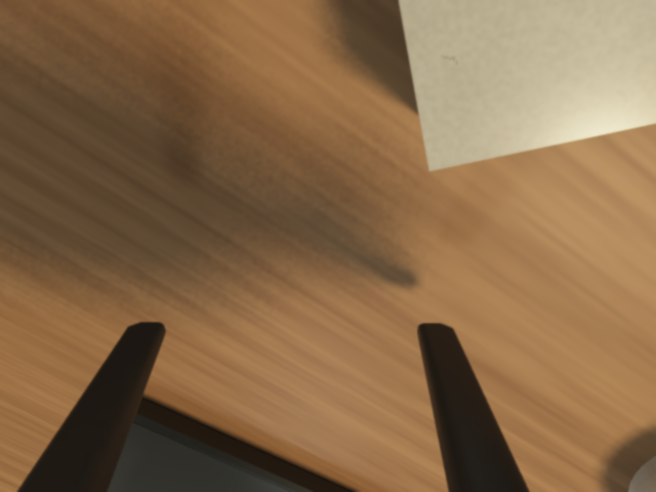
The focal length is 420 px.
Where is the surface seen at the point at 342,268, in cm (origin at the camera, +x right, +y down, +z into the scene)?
(0.3, 0.5, 9.7)

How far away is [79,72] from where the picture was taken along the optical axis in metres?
0.08

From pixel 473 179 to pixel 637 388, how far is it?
69mm

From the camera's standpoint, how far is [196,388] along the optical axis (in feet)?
0.41

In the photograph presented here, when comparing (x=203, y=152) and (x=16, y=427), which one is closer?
(x=203, y=152)

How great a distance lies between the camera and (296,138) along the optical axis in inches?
3.28

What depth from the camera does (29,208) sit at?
101mm

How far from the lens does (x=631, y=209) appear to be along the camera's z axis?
0.08 meters

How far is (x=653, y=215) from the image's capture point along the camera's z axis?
8.1 cm

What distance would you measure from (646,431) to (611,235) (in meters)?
0.06

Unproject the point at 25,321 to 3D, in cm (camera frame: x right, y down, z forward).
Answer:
(-8.7, 2.2, 12.1)

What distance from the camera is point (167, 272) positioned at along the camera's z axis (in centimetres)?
10.5

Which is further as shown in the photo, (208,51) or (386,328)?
(386,328)

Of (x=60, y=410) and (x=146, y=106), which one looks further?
(x=60, y=410)

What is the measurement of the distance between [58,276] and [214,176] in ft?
0.18

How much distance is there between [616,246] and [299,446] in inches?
4.04

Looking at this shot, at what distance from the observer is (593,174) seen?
79mm

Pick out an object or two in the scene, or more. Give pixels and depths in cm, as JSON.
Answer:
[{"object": "block", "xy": [527, 73], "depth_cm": 4.6}]
